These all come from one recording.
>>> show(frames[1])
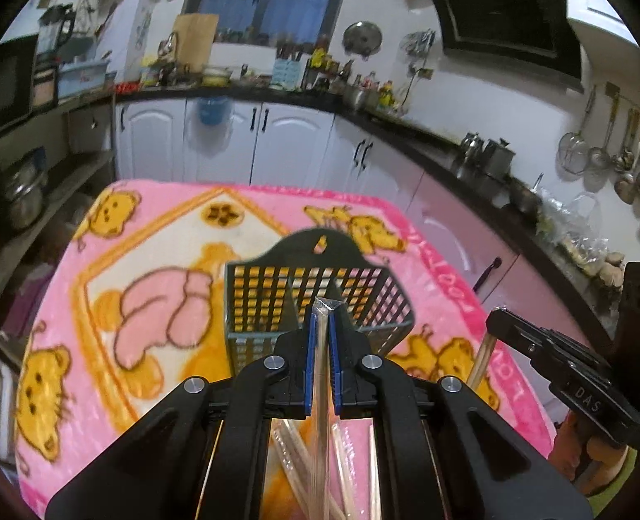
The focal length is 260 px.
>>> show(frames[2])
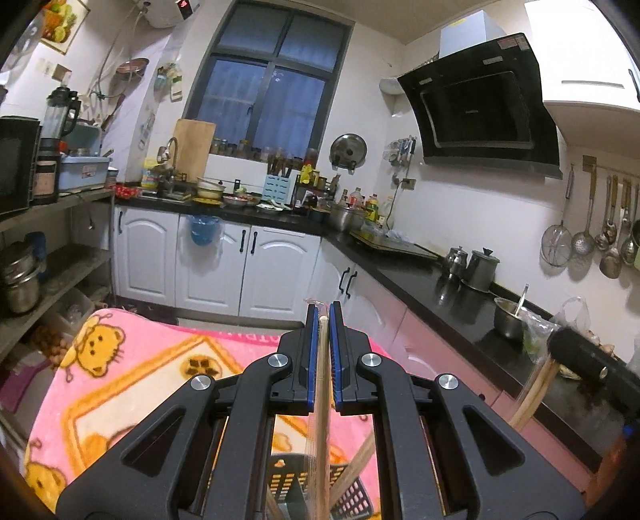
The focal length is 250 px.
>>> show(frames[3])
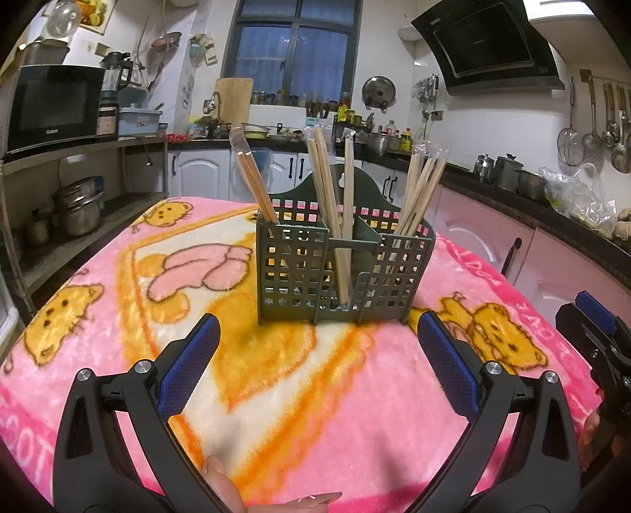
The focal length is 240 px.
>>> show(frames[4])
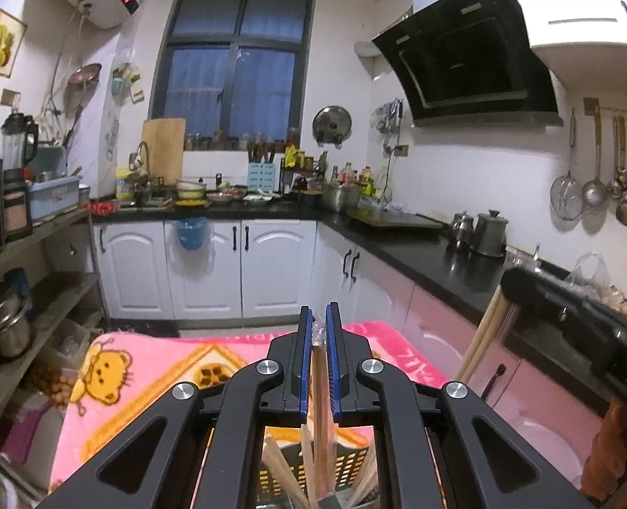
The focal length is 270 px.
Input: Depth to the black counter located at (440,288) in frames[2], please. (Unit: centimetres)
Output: The camera is 78.1cm from the black counter located at (440,288) in frames[2].
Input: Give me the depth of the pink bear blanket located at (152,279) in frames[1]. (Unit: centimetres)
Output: About 32.0cm.
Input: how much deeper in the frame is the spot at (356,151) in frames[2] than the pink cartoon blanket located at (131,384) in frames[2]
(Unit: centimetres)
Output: About 152.3cm further away.
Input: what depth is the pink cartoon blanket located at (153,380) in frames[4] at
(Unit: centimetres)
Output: Its depth is about 43.4cm.
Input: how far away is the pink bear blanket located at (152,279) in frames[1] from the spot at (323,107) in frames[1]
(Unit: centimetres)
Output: Somewhere around 128.6cm.
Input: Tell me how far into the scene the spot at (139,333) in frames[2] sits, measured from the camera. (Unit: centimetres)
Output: 43.8cm from the camera.
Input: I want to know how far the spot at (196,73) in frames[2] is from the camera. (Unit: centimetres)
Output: It's 134.2cm away.
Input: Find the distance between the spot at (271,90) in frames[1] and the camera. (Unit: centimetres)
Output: Roughly 121.1cm.
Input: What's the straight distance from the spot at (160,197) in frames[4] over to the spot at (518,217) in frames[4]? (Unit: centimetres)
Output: It's about 192.7cm.
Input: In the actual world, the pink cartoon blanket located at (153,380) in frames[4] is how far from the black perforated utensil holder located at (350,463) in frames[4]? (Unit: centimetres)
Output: About 41.2cm apart.
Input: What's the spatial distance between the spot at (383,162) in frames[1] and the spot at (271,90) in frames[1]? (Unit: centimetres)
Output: Around 85.9cm.
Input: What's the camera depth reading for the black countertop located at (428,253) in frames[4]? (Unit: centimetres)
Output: Its depth is about 84.8cm.
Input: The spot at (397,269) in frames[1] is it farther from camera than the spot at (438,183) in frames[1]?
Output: no
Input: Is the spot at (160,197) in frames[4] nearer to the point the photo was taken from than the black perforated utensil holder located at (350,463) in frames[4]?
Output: no
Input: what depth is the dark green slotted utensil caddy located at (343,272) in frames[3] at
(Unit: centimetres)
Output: About 25.4cm.
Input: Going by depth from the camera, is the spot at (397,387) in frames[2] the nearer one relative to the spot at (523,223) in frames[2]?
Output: yes
